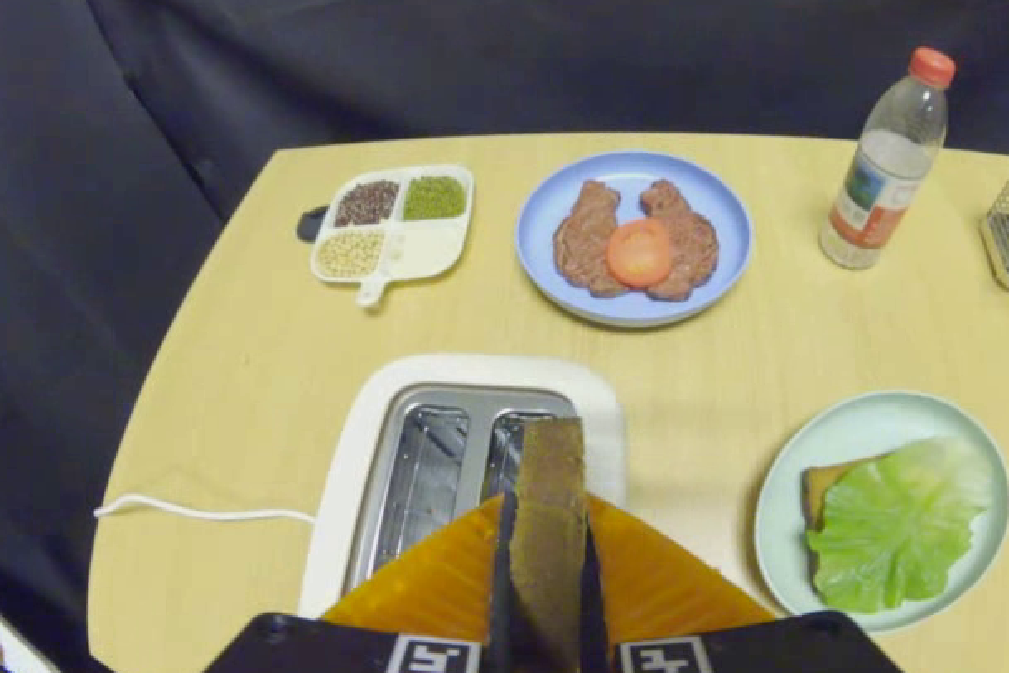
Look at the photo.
Where should a highlight box go to cover the green plate seen at (878, 420), left or right?
[a] left
[b] right
[b] right
If the green plate seen at (878, 420) gets towed away from the middle of the image, which side goes first, left or right?
[a] right
[b] left
[a] right
